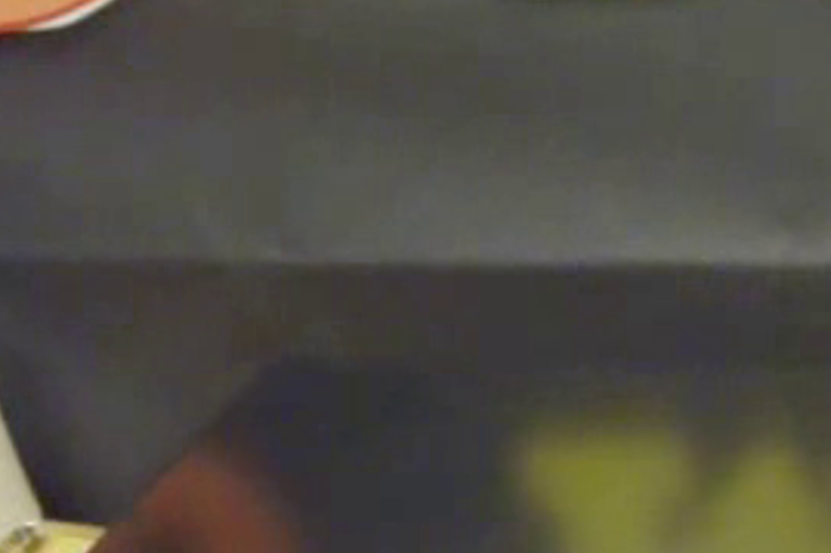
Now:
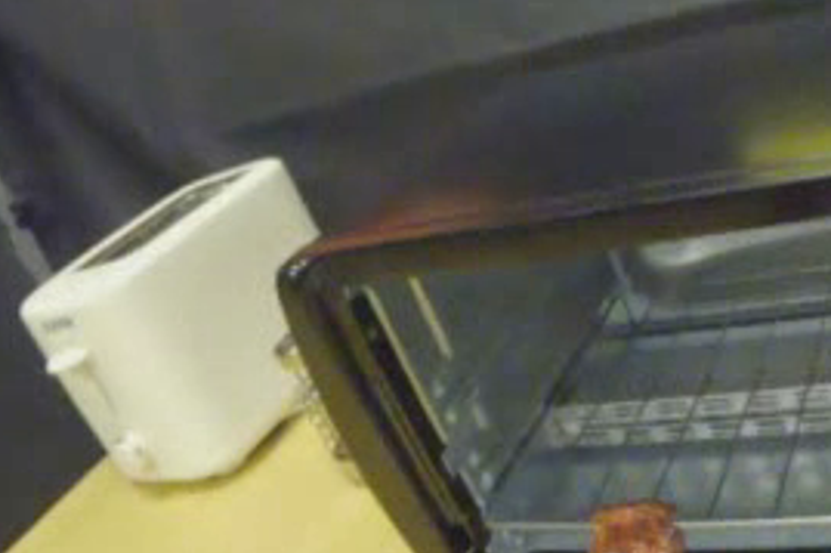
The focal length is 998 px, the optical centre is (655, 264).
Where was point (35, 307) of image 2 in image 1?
out of view
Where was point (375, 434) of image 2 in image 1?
out of view
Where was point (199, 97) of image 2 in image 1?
out of view
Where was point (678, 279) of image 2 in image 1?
out of view
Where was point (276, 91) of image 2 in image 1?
out of view
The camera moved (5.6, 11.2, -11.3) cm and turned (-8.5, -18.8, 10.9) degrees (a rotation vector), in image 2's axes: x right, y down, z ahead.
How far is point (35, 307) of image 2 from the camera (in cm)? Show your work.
Same point in image 1: out of view, so can't triangulate
Estimated depth ≈ 55.2 cm
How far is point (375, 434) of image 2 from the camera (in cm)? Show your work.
Same point in image 1: out of view, so can't triangulate
Estimated depth ≈ 35.1 cm
